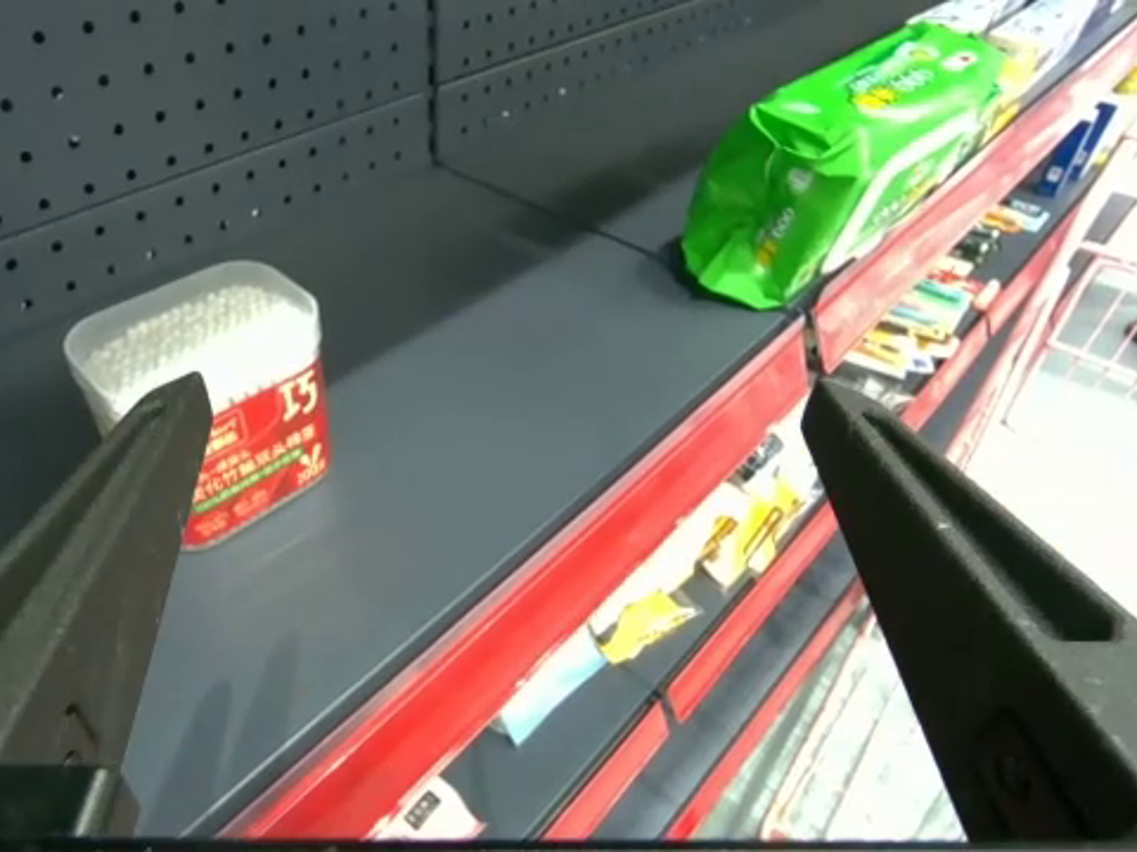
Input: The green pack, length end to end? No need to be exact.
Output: about 225 mm
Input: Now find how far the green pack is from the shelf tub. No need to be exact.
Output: about 300 mm
